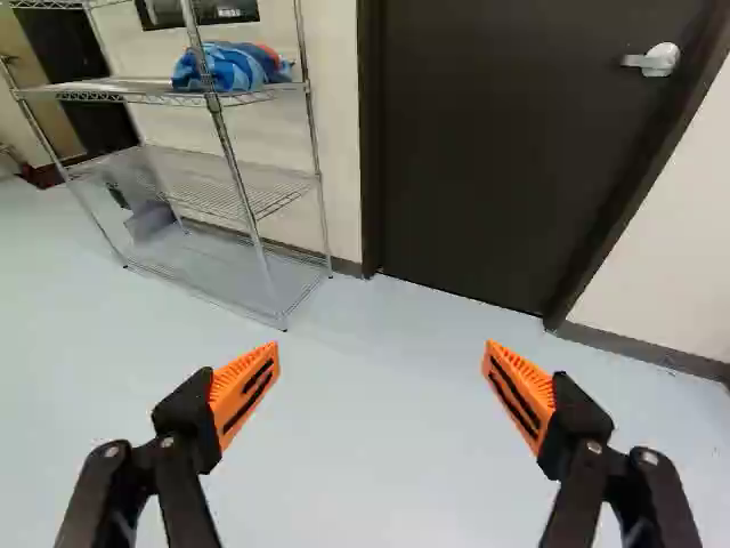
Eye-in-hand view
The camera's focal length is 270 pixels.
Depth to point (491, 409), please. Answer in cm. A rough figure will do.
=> The depth of point (491, 409) is 95 centimetres.
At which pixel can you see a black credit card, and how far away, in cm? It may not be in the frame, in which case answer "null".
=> null
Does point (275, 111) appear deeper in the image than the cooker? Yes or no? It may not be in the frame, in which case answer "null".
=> null
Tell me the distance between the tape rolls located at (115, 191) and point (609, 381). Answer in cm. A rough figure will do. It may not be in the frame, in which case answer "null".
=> null
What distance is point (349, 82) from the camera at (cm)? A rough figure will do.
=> In camera coordinates, point (349, 82) has a depth of 91 centimetres.
